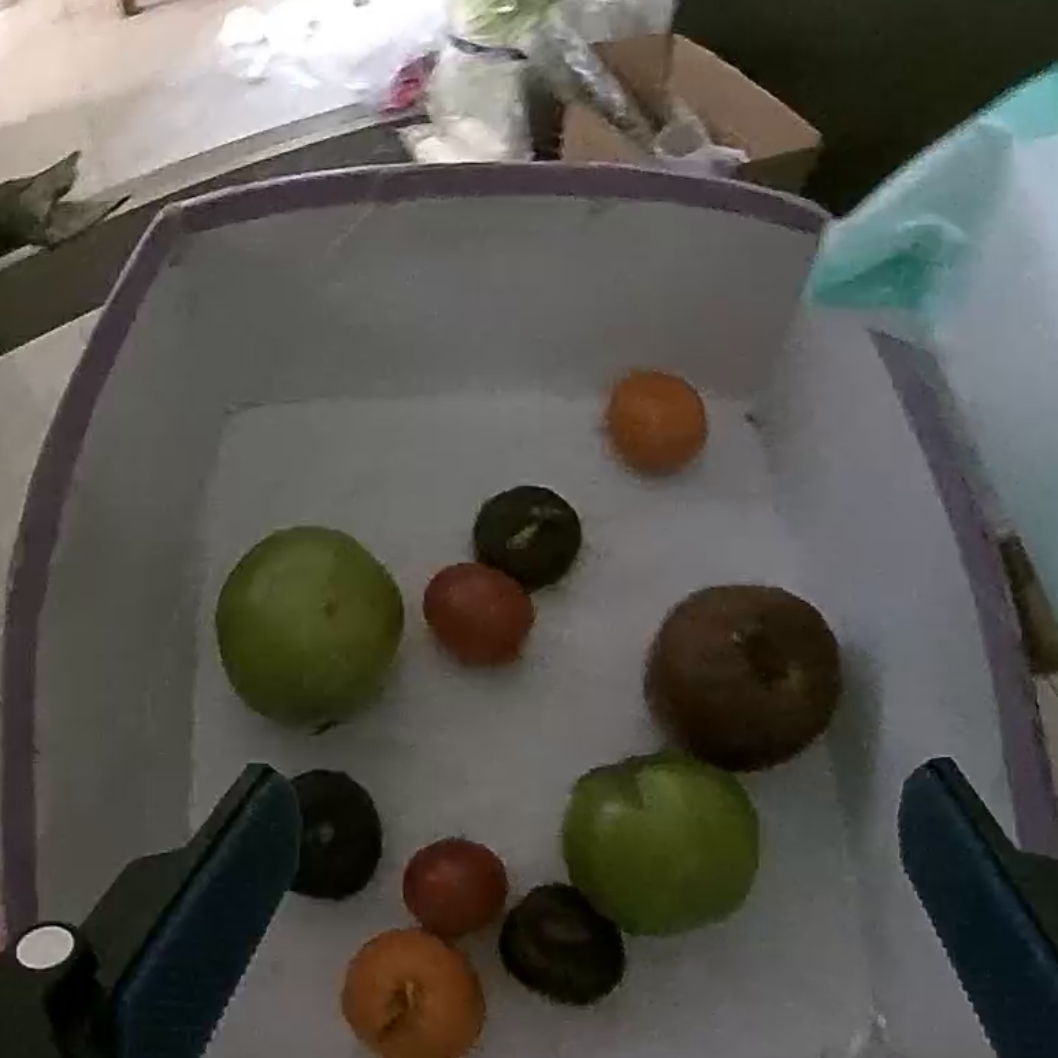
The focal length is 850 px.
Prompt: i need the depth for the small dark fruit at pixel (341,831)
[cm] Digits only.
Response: 25.4

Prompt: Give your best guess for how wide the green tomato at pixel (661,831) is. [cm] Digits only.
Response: 6.0

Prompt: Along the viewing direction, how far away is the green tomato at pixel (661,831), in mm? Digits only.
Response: 239

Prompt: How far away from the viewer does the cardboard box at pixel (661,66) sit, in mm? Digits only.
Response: 979

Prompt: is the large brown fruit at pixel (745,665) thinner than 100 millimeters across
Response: Yes

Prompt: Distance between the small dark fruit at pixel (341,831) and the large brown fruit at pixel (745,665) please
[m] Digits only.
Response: 0.141

